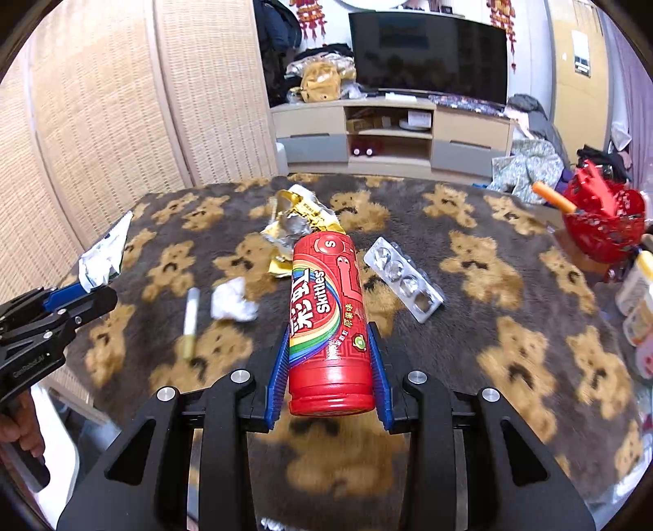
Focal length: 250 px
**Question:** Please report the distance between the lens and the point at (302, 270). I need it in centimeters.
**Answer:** The depth is 12.0cm.

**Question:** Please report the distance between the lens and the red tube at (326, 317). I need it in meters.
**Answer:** It's roughly 0.100m from the lens.

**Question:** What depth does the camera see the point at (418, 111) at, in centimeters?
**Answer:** 114.5cm from the camera.

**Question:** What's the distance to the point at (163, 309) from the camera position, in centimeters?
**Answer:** Depth: 27.4cm.

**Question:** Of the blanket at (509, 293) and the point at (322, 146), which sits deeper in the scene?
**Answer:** It's the point at (322, 146).

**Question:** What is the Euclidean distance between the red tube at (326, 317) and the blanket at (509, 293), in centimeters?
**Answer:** roughly 24.9cm

